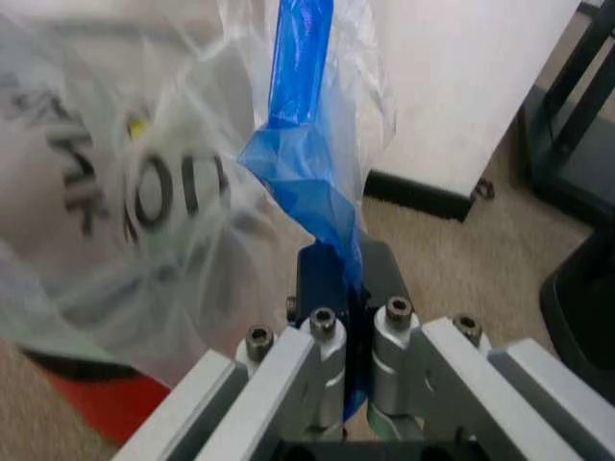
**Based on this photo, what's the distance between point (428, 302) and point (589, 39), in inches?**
It comes to 28.9 inches.

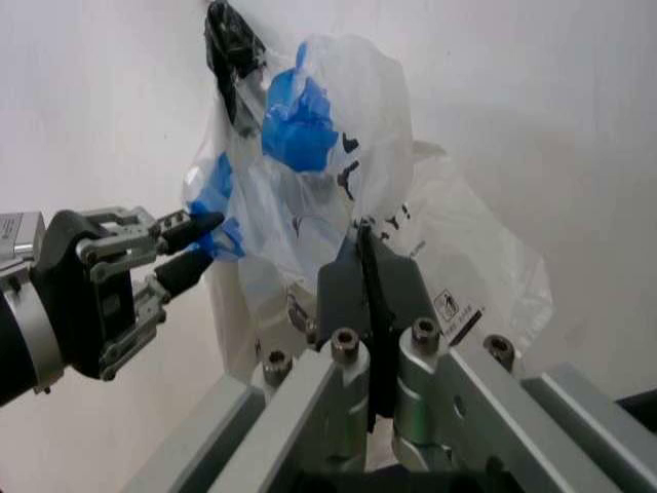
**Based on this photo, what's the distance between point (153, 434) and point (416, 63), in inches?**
It comes to 25.1 inches.

